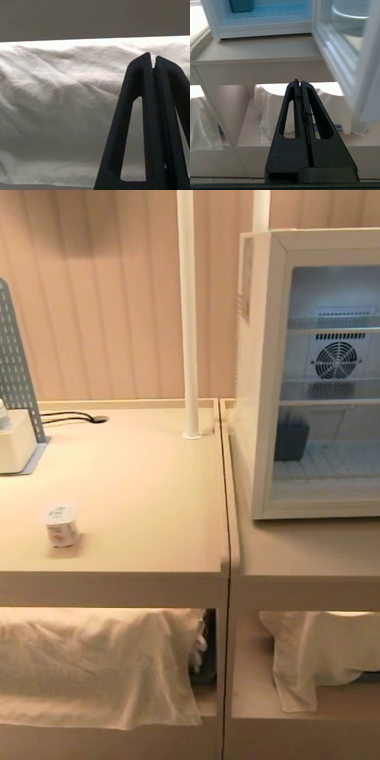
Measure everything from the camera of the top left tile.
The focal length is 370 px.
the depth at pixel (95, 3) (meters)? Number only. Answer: 0.542
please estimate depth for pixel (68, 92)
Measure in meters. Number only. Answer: 0.853
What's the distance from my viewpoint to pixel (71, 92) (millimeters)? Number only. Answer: 852
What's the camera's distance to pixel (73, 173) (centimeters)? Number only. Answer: 88.6
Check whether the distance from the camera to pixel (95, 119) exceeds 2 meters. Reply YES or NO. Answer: NO
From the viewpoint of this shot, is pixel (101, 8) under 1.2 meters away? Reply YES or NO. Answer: YES
